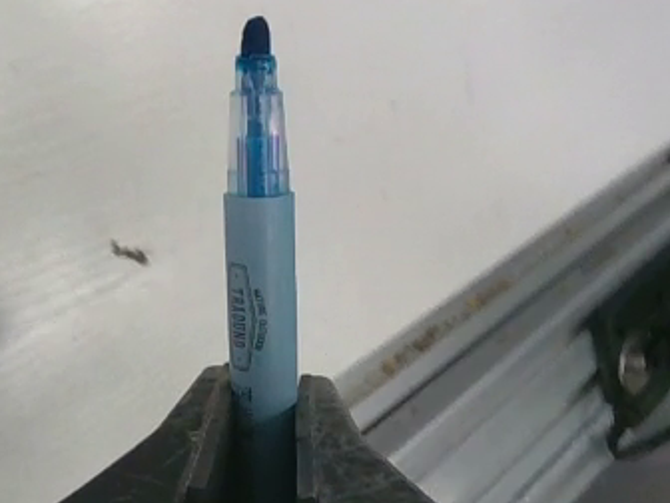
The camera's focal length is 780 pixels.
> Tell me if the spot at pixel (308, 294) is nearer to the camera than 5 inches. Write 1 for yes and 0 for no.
0
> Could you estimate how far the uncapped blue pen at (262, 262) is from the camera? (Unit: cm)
around 11.7 centimetres
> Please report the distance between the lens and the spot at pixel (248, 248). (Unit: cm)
around 11.7 centimetres
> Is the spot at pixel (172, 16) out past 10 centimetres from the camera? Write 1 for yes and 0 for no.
1
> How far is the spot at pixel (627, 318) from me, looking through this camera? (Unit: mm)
around 388 millimetres
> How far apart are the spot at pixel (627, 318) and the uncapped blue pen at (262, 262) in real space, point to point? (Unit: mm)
around 313 millimetres
